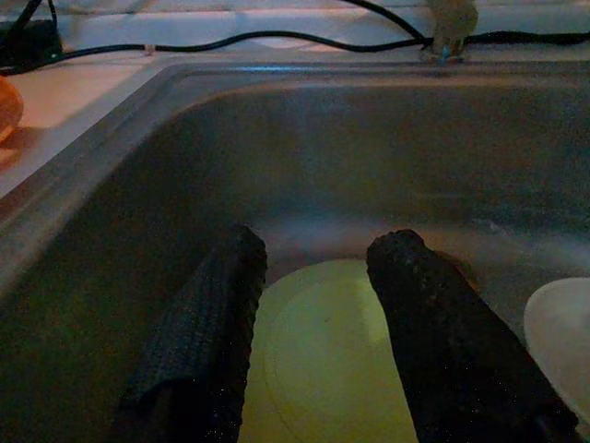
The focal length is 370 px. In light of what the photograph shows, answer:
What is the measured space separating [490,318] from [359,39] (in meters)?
0.363

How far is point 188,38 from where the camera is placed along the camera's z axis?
1.265ft

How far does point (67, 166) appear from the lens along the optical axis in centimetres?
20.4

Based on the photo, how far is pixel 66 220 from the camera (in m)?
0.174

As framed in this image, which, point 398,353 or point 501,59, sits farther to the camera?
point 501,59

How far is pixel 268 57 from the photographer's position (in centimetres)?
35.7

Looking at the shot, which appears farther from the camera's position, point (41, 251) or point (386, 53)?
point (386, 53)

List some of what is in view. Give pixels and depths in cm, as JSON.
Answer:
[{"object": "green plate", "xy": [323, 351], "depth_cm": 28.6}]

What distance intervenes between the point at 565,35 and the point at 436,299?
0.423 meters

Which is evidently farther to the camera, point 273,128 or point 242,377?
point 273,128

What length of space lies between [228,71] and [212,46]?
7.4 cm

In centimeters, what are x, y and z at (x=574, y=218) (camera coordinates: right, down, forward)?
(27.1, 0.1, 35.1)

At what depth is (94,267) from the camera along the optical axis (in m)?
0.184

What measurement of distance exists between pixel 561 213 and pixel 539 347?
0.154 m

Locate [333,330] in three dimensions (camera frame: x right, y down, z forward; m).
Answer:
(0.032, 0.092, 0.299)

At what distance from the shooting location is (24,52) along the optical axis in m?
0.367

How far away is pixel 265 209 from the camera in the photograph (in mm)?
363

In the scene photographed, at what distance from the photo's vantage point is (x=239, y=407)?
2.59 inches
